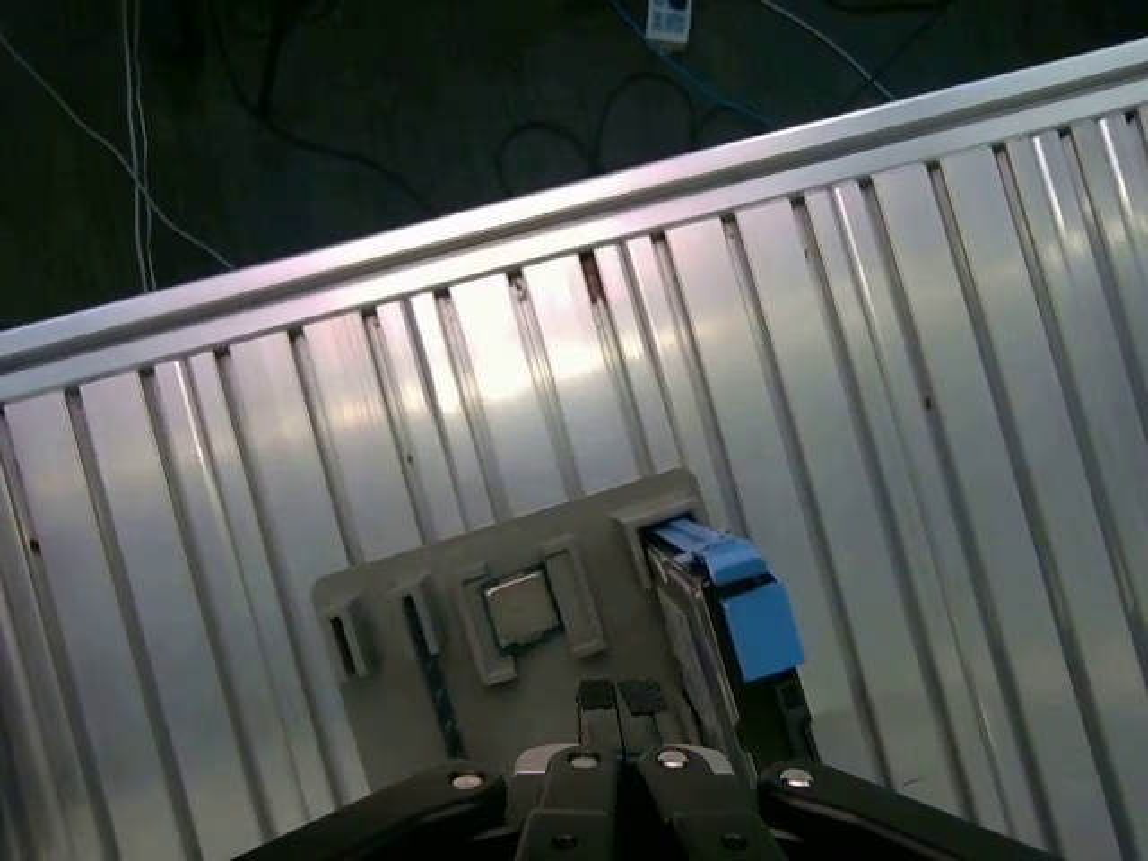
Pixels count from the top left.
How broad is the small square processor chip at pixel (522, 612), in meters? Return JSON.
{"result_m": 0.032}
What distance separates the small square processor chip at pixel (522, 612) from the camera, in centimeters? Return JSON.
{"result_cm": 35.6}
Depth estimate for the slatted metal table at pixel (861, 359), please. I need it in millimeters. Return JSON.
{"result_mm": 386}
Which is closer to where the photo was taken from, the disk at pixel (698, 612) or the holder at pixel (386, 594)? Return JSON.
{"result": "disk"}
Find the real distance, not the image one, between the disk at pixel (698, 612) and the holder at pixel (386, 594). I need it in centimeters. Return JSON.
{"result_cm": 18.6}
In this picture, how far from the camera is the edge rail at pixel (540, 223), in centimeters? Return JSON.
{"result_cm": 38.2}
